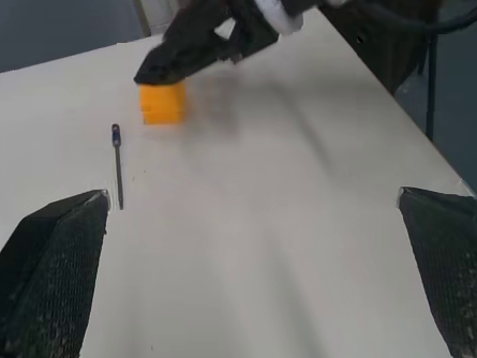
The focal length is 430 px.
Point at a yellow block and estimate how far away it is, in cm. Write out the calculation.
Location: (163, 103)
Edges: (140, 105), (184, 102)
Apparent span = sqrt((184 - 140)^2 + (105 - 102)^2) = 44 px
True span: about 3.6 cm
Distance = focal length * true span / apparent span = 430 * 3.6 / 44 = 35.2 cm
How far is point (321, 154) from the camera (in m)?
0.292
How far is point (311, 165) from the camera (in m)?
0.286
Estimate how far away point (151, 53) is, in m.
0.288
